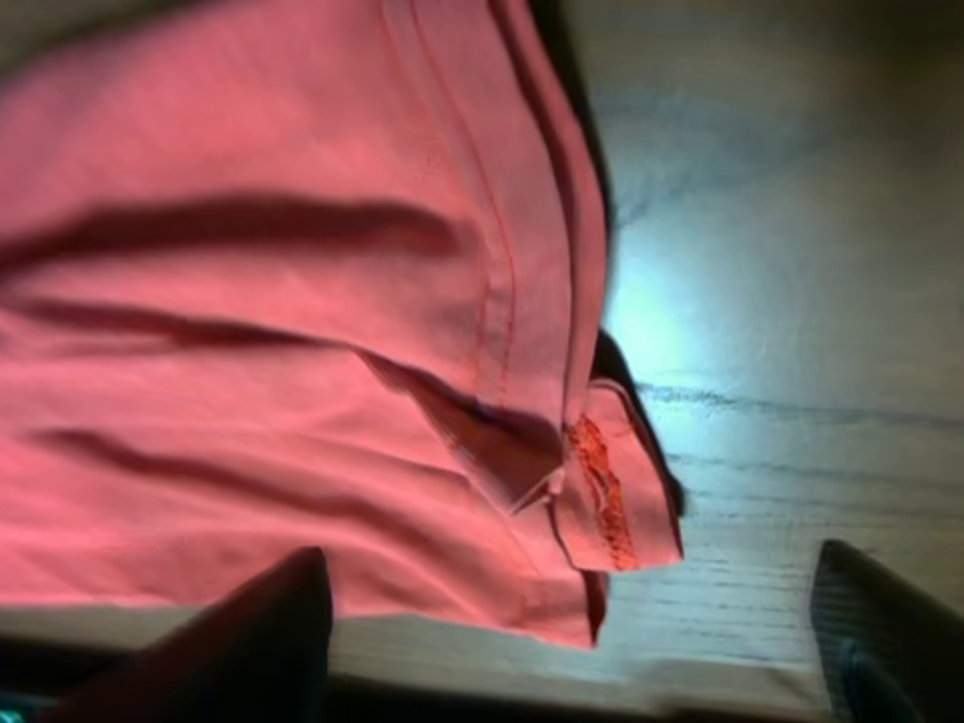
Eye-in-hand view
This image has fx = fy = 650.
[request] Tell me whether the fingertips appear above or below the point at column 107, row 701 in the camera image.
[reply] The fingertips appear above the point at column 107, row 701 in the camera image.
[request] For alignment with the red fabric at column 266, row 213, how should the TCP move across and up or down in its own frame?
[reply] Move 6.3cm left and 4.2cm up to align with the red fabric.
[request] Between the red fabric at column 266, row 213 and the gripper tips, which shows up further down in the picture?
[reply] The gripper tips are further down in the picture.
